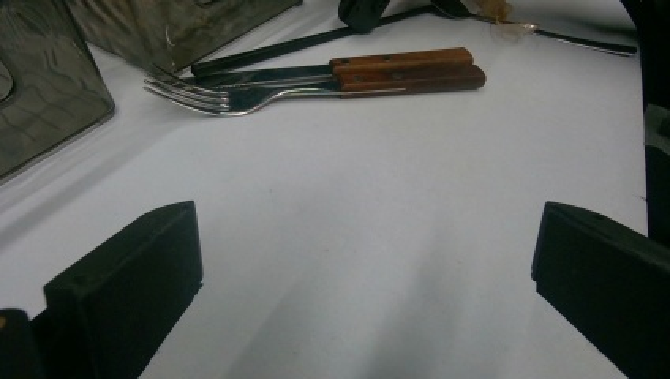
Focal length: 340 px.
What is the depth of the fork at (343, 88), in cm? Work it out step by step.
Real span ≈ 19.8 cm
Opposite edges: (159, 95), (484, 83)
Span in the image = √((484 − 159)² + (95 − 83)²) = 325 px
Distance = focal length × real span / span in the image = 340 × 19.8 / 325 = 20.7 cm
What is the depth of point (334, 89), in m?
0.20
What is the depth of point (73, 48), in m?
0.15
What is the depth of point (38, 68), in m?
0.14
